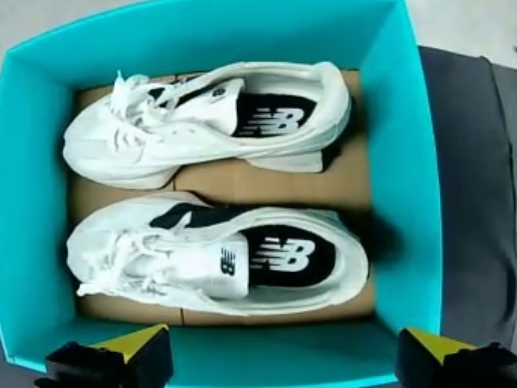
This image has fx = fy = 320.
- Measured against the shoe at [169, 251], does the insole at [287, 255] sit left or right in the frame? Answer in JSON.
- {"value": "right"}
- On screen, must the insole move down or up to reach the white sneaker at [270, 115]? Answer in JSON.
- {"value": "up"}
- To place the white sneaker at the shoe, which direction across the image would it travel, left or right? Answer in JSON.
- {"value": "left"}
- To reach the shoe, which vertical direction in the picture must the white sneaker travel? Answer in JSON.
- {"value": "down"}
